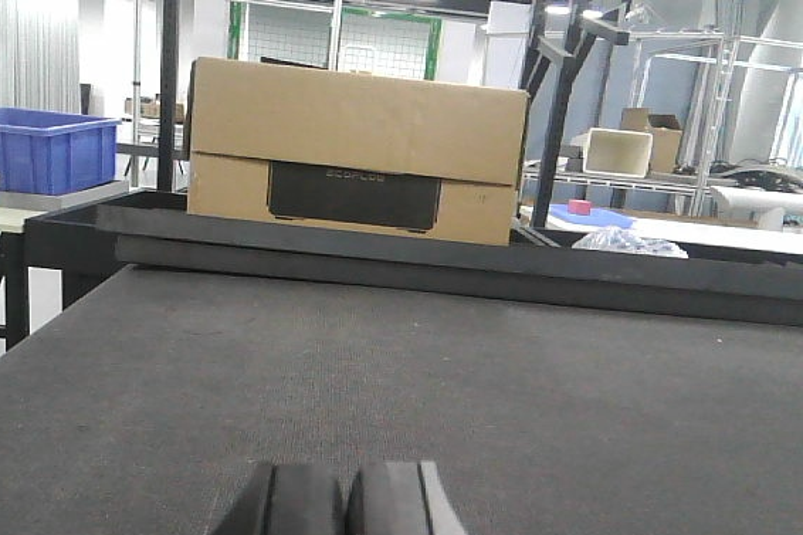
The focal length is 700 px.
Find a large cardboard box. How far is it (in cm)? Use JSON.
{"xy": [297, 145], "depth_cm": 93.1}
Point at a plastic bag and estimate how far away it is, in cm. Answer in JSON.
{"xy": [615, 240], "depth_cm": 164.2}
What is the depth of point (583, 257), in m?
0.950
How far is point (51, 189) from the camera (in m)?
1.436
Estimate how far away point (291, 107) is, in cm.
92.0
